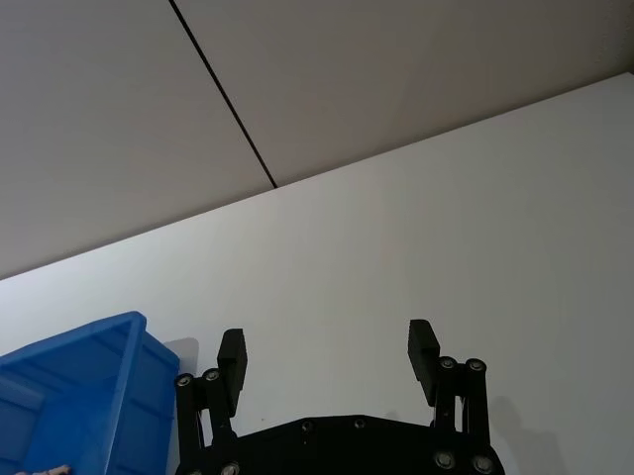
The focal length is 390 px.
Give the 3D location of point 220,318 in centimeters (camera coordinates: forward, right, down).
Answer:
(39.9, -9.6, 8.2)

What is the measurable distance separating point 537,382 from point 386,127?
1.038 feet

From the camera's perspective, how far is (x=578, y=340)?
266mm

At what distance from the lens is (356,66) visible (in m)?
0.412

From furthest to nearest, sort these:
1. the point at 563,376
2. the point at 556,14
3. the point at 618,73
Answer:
the point at 618,73
the point at 556,14
the point at 563,376

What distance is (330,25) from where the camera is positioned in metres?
0.381

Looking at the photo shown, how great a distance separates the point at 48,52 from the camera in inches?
15.07

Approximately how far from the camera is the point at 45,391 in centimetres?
39.6

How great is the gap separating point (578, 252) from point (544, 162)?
114mm

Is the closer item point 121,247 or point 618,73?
point 618,73

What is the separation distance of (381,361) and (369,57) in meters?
0.303

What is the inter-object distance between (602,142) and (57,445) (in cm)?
59.1

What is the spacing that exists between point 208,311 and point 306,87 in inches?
10.37

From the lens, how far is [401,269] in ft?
1.178

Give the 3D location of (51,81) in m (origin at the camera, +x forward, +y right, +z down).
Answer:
(0.403, -0.275, -0.163)

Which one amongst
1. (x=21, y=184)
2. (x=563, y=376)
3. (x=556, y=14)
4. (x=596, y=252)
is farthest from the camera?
(x=21, y=184)

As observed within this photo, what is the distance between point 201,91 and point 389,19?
0.208 m

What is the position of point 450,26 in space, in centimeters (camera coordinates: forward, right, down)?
(38.7, 13.5, -21.2)

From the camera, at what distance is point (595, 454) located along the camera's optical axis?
0.225 metres

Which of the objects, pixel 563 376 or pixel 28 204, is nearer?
pixel 563 376

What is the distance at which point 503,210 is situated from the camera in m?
0.361

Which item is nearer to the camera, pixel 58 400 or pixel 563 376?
pixel 563 376

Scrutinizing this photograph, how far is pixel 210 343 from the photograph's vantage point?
38.1 cm
